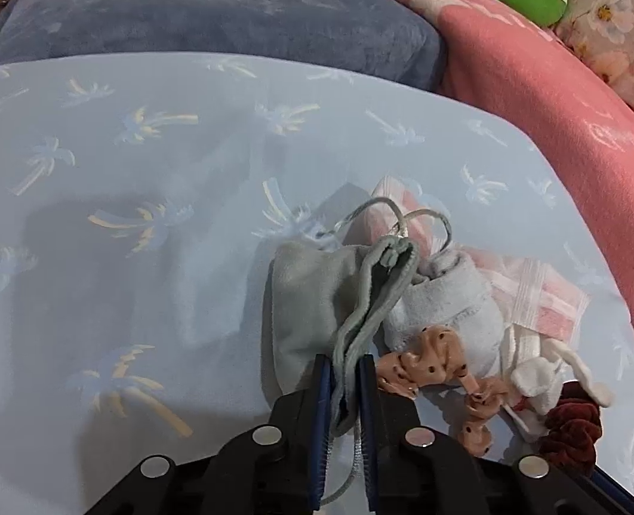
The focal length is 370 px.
Question: What's the distance from my viewpoint to the point at (x=274, y=186)?
[A] 37.1 cm
[B] 66.2 cm
[C] 118.1 cm
[D] 20.8 cm
Answer: D

Question: Is the distance from the camera to the point at (x=112, y=172) greater than the distance to the point at (x=338, y=462)?
[A] Yes
[B] No
Answer: A

Question: I'm trying to tell which is farther from the camera, the point at (x=72, y=440) or the point at (x=627, y=233).
[A] the point at (x=627, y=233)
[B] the point at (x=72, y=440)
Answer: A

Question: Please determine how far apart the point at (x=338, y=462) and the point at (x=301, y=276) are.
[A] 3.0 cm
[B] 7.9 cm
[C] 4.9 cm
[D] 13.0 cm
Answer: B

Question: how far away is the point at (x=172, y=300) from the camera in this shot
[A] 7.4 cm
[B] 15.6 cm
Answer: B

Question: Compute the norm of the vector from the point at (x=172, y=300) to the point at (x=274, y=186).
[A] 15.8 cm
[B] 8.9 cm
[C] 5.0 cm
[D] 28.1 cm
Answer: B

Question: Depth estimate for the point at (x=301, y=276), please.
[A] 14.7 cm
[B] 29.4 cm
[C] 7.4 cm
Answer: A

